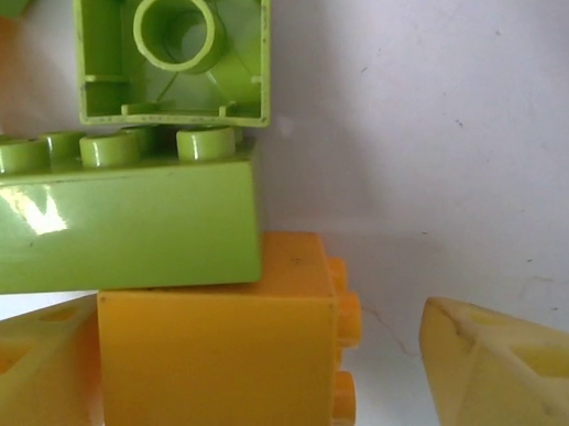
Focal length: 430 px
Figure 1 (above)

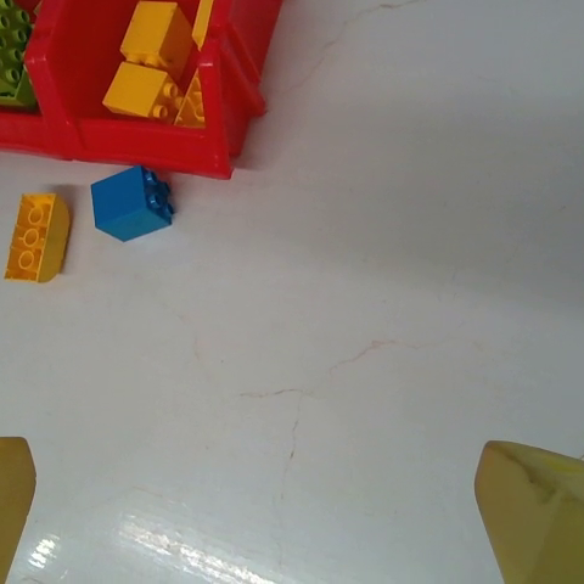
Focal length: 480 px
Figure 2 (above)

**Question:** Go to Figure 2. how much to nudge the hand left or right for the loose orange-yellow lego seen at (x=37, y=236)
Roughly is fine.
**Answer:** Left by 15 cm.

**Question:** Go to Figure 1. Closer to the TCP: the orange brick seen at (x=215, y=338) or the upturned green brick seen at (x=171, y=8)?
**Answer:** The orange brick.

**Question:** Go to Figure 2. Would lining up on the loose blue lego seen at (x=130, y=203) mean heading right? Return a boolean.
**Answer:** False

